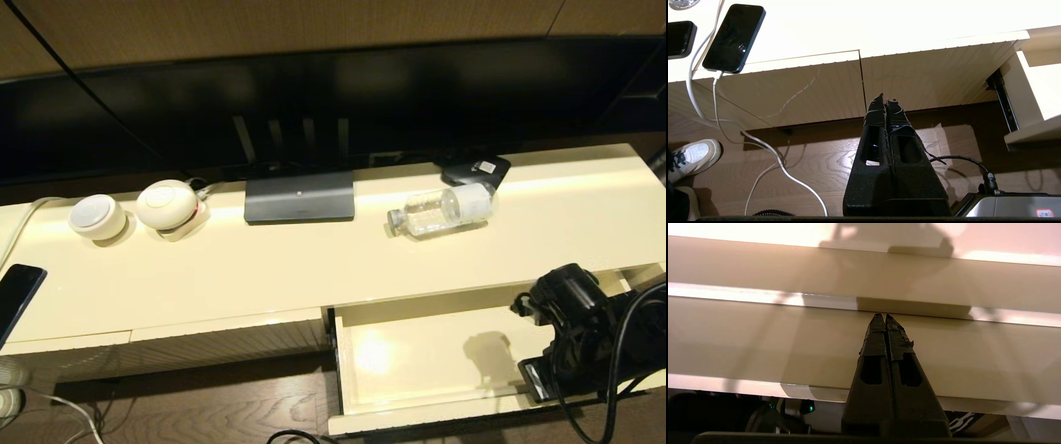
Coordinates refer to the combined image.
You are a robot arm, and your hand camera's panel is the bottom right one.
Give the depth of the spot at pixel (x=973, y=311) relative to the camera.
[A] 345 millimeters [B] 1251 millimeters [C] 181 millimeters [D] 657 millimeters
[C] 181 millimeters
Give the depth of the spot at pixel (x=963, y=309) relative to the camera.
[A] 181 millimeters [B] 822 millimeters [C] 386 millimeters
[A] 181 millimeters
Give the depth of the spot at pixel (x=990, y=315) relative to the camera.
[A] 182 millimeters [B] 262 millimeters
[A] 182 millimeters
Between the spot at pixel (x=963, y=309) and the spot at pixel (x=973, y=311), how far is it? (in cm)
0.9 centimeters.
